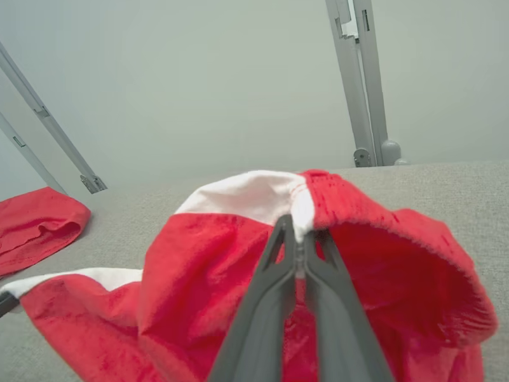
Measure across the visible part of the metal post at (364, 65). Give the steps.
True size ≈ 7.3 cm
Edges: (340, 70), (379, 63)
Size in pixels = √((379 - 340)² + (70 - 63)²) = 40 px
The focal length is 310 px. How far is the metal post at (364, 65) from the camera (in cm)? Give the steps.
Distance from the camera = focal length · true size / size in pixels = 310 · 7.3 / 40 = 56.6 cm
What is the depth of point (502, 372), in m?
0.173
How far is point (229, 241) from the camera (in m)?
0.148
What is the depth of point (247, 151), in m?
0.816
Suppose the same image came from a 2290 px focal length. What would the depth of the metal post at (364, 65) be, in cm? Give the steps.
Distance from the camera = focal length · true size / size in pixels = 2290 · 7.3 / 40 = 417.9 cm
